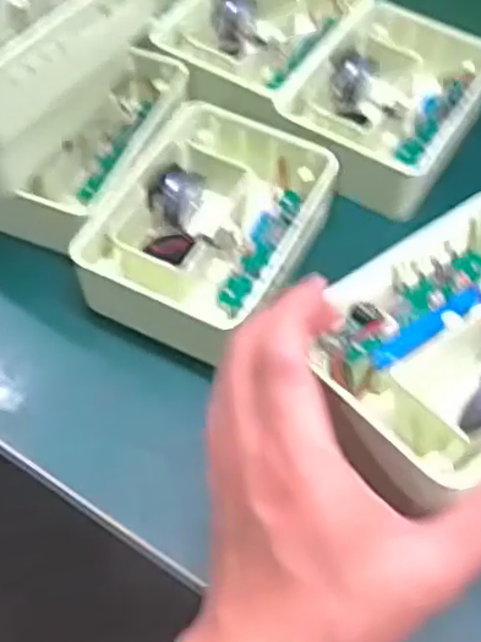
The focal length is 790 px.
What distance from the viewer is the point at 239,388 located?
0.300 m

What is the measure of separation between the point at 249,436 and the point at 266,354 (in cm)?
3.0

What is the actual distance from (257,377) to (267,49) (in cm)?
32.2

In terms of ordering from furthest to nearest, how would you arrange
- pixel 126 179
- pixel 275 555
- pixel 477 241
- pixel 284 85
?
1. pixel 284 85
2. pixel 126 179
3. pixel 477 241
4. pixel 275 555

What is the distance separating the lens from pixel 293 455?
0.898 feet

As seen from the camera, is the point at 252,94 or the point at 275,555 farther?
the point at 252,94

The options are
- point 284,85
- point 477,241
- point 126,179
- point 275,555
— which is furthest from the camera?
point 284,85

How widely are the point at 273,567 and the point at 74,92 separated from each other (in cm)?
29.0

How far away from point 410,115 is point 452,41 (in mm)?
62

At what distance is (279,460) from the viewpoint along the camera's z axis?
0.902 feet

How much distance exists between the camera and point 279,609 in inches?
10.87

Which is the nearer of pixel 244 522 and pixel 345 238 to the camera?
pixel 244 522

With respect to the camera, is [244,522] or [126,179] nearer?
[244,522]

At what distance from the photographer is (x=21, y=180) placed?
445 millimetres

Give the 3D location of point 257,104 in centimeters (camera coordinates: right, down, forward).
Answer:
(1.1, -13.8, 49.4)

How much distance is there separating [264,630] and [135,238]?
260 millimetres

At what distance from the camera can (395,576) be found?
0.907ft

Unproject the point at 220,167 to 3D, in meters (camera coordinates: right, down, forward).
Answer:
(-0.012, -0.097, 0.491)

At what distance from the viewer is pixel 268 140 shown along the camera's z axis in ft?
1.598

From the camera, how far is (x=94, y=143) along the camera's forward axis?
507mm

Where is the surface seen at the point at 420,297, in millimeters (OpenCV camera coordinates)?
(83, -11, 360)

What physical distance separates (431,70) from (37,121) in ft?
0.930

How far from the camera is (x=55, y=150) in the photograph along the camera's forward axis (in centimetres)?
47.0
